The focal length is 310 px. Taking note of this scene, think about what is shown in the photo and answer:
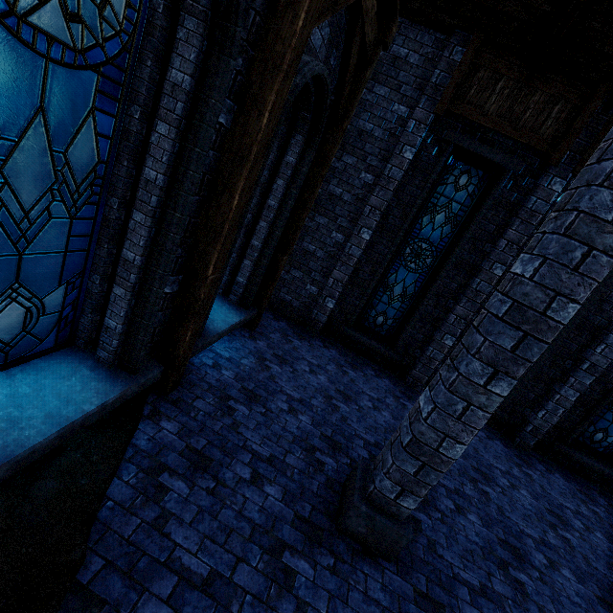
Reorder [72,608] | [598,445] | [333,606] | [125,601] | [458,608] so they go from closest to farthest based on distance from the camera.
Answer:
[72,608] < [125,601] < [333,606] < [458,608] < [598,445]

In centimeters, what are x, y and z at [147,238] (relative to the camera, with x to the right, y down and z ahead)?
(-150, -64, 288)

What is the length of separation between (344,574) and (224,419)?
2.26 meters

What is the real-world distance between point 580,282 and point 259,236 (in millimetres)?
4617

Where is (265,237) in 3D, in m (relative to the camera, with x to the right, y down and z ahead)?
(-0.77, -1.31, 5.78)

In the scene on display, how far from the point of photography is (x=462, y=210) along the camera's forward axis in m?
7.21

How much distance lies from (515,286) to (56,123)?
3810 millimetres

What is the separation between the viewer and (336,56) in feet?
15.9

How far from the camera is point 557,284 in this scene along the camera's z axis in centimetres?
252

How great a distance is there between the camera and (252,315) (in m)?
6.43

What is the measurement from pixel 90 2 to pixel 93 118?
69 cm

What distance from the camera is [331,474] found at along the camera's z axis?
14.0 ft

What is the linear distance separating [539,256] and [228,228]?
301 cm

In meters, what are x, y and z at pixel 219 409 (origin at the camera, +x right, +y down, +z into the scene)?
(-1.25, 1.49, 4.44)

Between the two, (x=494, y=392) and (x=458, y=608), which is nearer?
(x=494, y=392)

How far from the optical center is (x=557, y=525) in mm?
5535

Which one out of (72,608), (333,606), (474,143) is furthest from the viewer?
(474,143)

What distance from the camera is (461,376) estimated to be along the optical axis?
2904 mm

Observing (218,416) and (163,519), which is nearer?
(163,519)

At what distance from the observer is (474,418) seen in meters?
2.94

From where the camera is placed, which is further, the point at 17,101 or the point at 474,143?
the point at 474,143

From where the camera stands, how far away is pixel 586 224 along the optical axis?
94.0 inches

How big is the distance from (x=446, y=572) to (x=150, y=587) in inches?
132
